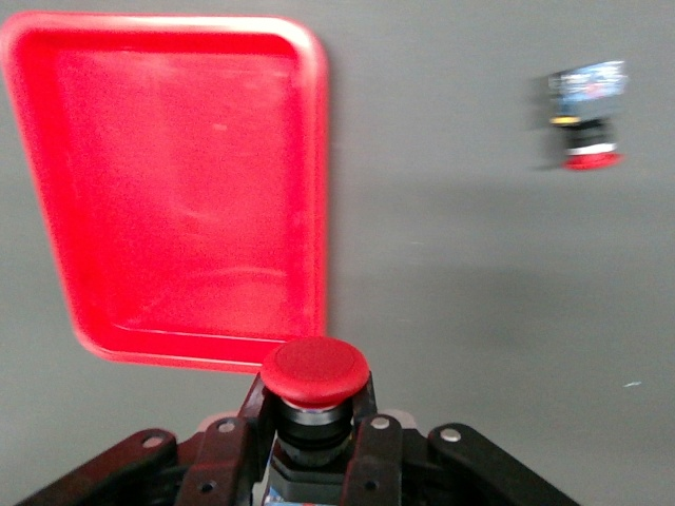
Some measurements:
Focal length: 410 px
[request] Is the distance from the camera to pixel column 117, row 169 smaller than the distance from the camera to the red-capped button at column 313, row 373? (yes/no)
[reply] no
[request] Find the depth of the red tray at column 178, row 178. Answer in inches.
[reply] 15.2
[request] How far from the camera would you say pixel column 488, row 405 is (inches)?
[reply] 17.7
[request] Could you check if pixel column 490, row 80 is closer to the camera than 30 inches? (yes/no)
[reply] yes
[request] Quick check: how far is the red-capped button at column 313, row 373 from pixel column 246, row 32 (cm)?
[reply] 28.9
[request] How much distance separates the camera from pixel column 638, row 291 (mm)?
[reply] 382
